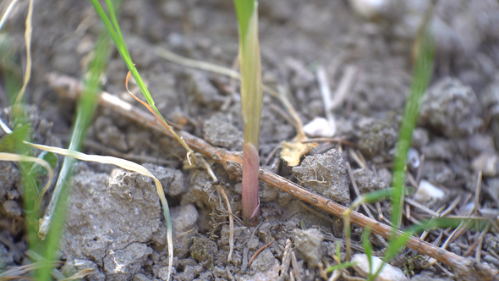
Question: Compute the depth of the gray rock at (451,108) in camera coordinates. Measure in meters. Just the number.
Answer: 0.136

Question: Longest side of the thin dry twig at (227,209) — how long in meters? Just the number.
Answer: 0.030

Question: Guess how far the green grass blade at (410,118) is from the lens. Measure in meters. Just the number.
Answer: 0.099

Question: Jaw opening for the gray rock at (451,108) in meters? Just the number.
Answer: 0.022

